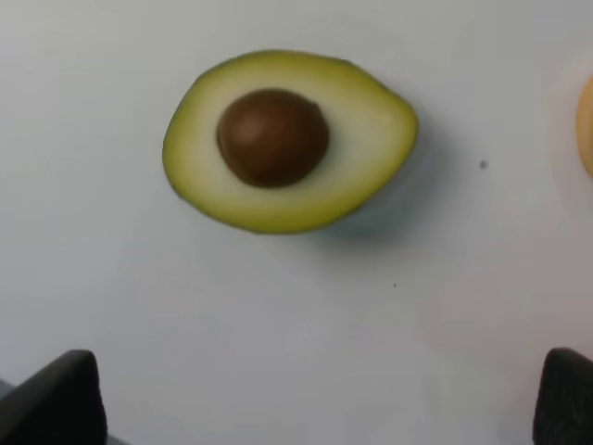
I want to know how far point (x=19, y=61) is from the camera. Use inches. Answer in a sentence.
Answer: Measured from the camera, point (x=19, y=61) is 9.2 inches away.
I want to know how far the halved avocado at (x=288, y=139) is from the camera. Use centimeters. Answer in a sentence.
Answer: In camera coordinates, the halved avocado at (x=288, y=139) has a depth of 17.8 centimeters.
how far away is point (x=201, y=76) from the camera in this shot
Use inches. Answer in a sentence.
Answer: Point (x=201, y=76) sits 7.6 inches from the camera.
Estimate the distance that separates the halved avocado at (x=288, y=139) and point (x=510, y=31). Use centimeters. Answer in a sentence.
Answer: The segment joining the halved avocado at (x=288, y=139) and point (x=510, y=31) has a length of 10.4 centimeters.
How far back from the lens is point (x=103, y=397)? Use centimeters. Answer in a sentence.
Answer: In this image, the depth of point (x=103, y=397) is roughly 26.9 centimeters.
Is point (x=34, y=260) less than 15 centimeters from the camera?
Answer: no
